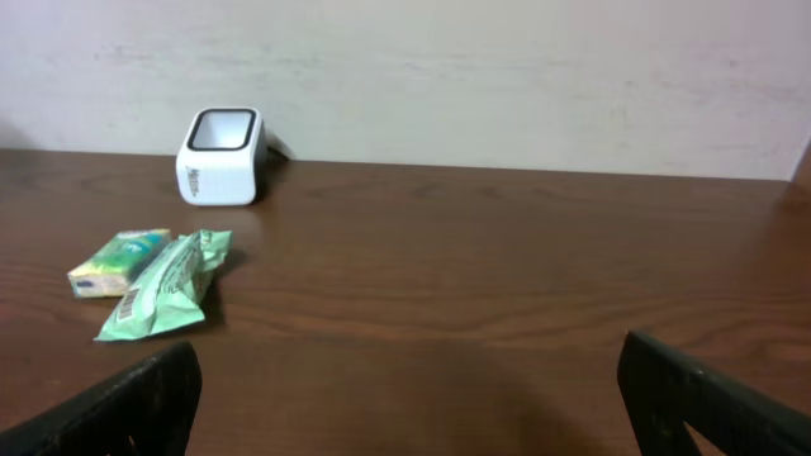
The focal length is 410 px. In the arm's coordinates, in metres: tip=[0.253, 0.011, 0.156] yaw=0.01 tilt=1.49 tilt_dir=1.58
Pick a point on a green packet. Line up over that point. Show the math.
Green packet: at (159, 305)
Spot straight below the gripper: below the picture
Error right in the picture ≈ -0.177 m
Error up in the picture ≈ 0.163 m
Picture right, in the arm's axes = (cos(yaw), sin(yaw)) = (cos(0.01), sin(0.01)) = (1.000, 0.010)
Picture up, in the arm's axes = (-sin(yaw), cos(yaw)) = (-0.010, 1.000)
Move = error right × picture right + error up × picture up = -0.177 × (1.000, 0.010) + 0.163 × (-0.010, 1.000) = (-0.179, 0.161) m
New position = tip + move = (0.253, 0.011) + (-0.179, 0.161) = (0.074, 0.172) m
Length of the move = √((-0.179)² + 0.161²) = 0.241 m
Lined up before the move (within 0.02 m)? 0.241 ≥ 0.02, so no
